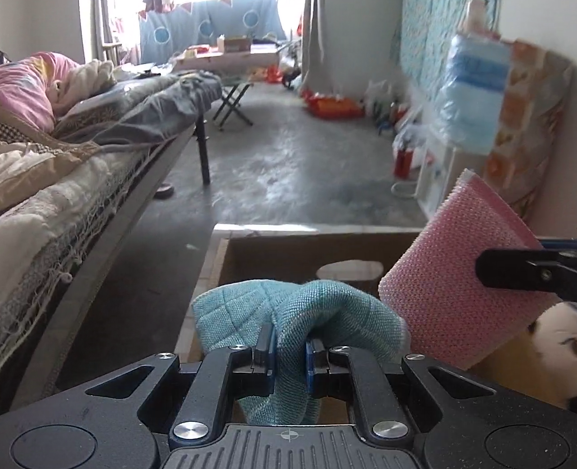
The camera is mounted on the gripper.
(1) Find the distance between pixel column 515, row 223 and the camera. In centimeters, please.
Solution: 13.4 cm
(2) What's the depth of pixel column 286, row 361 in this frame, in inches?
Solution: 4.5 in
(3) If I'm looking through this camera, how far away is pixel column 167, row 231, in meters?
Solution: 1.214 m
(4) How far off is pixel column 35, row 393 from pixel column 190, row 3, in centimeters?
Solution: 377.6 cm
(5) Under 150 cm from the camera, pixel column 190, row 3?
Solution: no
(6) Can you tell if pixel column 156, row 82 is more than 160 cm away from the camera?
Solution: no
